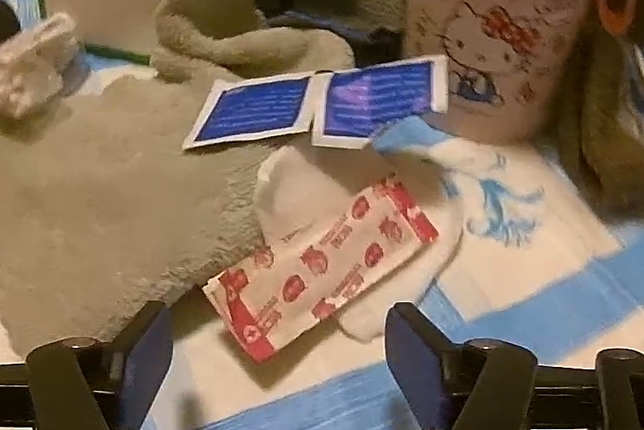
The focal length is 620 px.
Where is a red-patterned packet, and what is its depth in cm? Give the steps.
Location: (300, 280)
Endpoints: (299, 231), (348, 302)
Apparent size = √((348 - 299)² + (302 - 231)²) = 86 px
Real size ≈ 2.9 cm
Distance from the camera = focal length · real size / apparent size = 620 · 2.9 / 86 = 20.9 cm
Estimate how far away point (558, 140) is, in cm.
26.7
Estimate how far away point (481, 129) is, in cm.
27.4
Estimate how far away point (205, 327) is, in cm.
20.6
